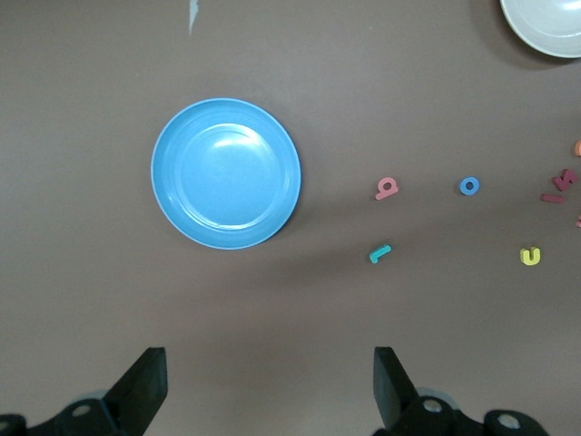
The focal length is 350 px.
breadth of the blue plate located at (x=227, y=167): 19.6 cm
depth to the blue plate located at (x=227, y=167): 47.7 cm
